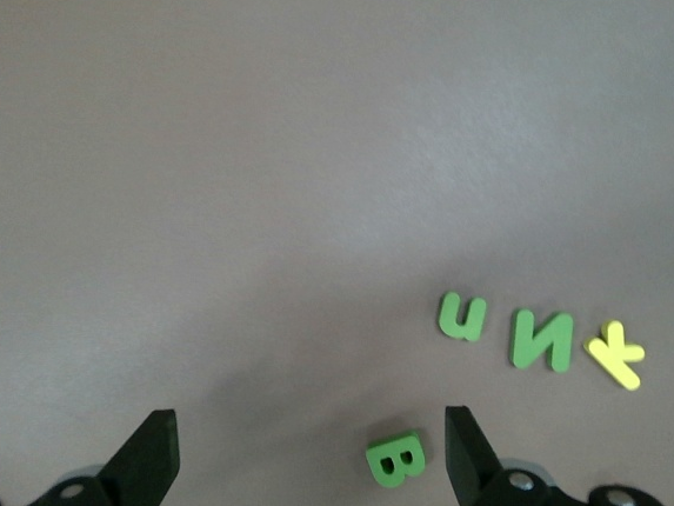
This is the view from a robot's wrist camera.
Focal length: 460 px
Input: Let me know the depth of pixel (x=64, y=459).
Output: About 9.5 in
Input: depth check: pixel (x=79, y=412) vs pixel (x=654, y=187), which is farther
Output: Pixel (x=79, y=412)
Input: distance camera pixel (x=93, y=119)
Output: About 8.6 in
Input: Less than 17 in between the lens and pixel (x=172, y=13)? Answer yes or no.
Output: Yes
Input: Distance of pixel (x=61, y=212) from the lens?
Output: About 8.9 in
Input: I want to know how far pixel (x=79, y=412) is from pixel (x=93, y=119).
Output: About 5.9 in
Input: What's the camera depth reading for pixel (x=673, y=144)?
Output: About 7.9 in
